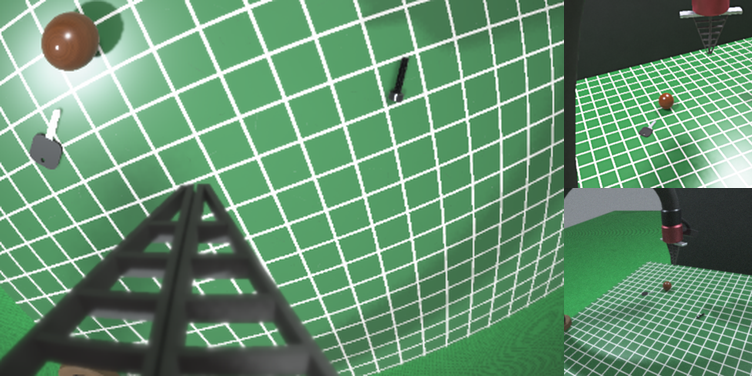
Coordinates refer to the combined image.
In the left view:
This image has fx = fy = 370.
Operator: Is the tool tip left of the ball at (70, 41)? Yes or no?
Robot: no
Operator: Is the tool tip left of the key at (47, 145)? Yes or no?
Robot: no
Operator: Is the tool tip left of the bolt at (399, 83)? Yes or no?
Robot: yes
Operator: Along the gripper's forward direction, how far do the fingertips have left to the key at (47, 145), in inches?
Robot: 6.2 inches or so.
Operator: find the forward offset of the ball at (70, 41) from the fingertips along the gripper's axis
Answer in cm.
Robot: About 11.9 centimetres.
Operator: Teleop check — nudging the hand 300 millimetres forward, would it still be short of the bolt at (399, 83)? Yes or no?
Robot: no
